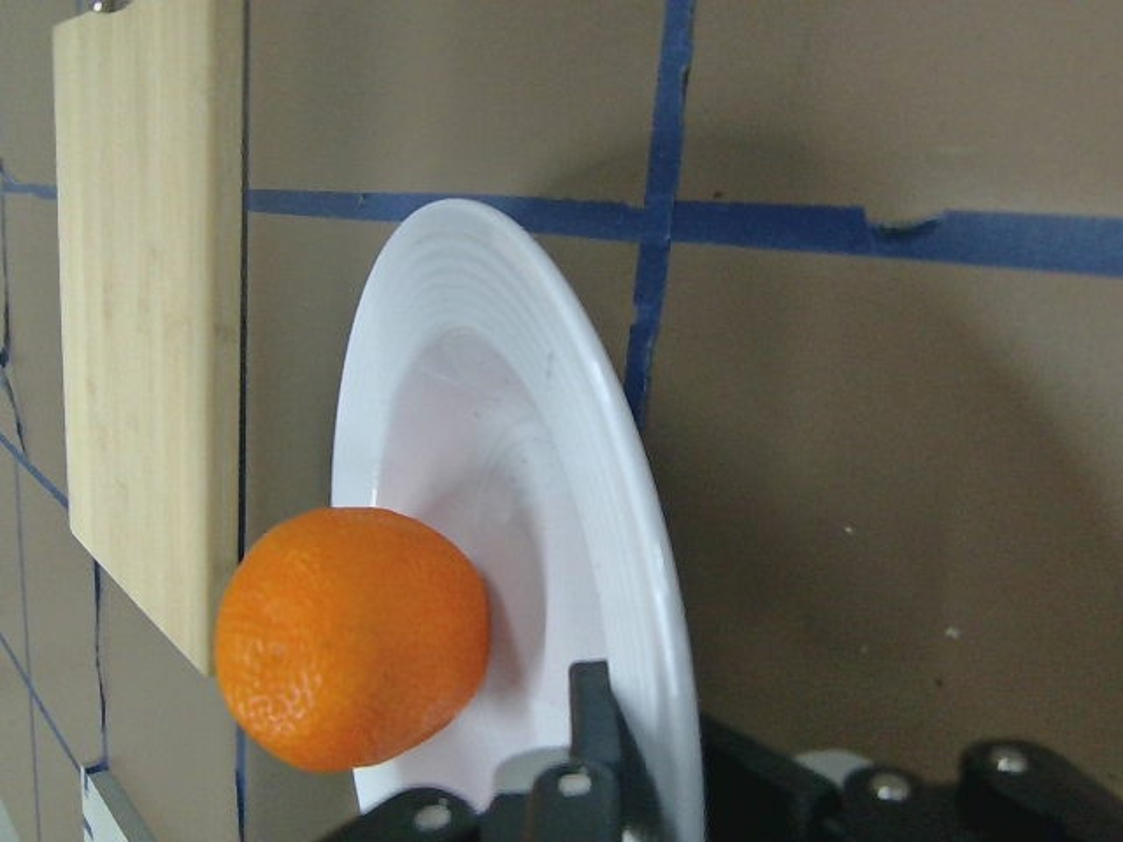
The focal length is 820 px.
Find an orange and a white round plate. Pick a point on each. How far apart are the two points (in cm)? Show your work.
Orange: pixel (353, 627), depth ~ 19.9 cm
White round plate: pixel (485, 425), depth ~ 21.2 cm
Difference across the image ~ 5.8 cm
Depth difference = 21.2 - 19.9 = 1.3 cm
Total distance = sqrt(difference across the image**2 + depth difference**2) = sqrt(5.8**2 + 1.3**2) = 5.9 cm
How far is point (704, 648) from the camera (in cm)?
20.4
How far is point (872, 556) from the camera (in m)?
0.172
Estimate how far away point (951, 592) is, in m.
0.162
